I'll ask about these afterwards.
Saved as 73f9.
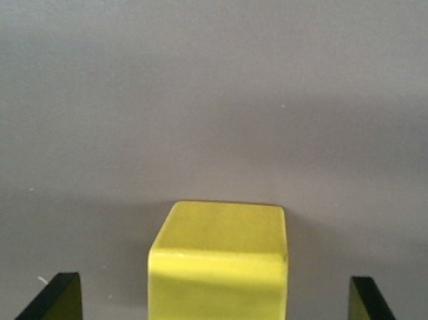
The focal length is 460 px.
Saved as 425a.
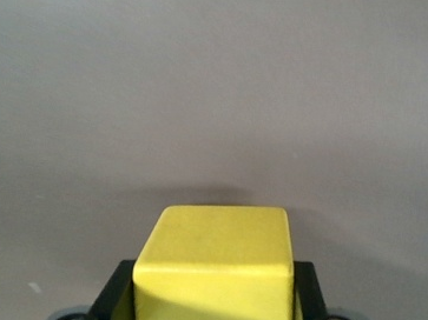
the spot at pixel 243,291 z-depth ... 14 cm
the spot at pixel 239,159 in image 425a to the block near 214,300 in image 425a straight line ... 8 cm
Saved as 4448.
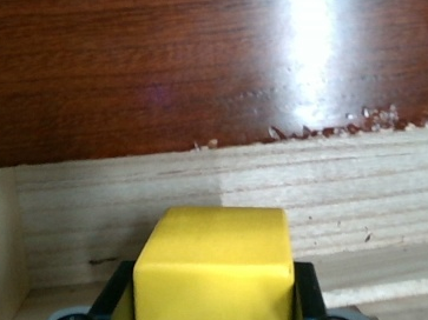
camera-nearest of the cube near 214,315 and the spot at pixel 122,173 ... the cube near 214,315
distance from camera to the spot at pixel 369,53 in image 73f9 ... 18 cm
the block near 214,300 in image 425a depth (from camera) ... 14 cm
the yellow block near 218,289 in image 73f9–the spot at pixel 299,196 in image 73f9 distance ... 6 cm
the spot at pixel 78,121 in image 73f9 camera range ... 21 cm
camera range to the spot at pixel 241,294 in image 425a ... 14 cm
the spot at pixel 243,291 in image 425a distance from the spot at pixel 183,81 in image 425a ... 10 cm
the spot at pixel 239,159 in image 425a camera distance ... 21 cm
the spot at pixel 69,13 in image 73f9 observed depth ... 19 cm
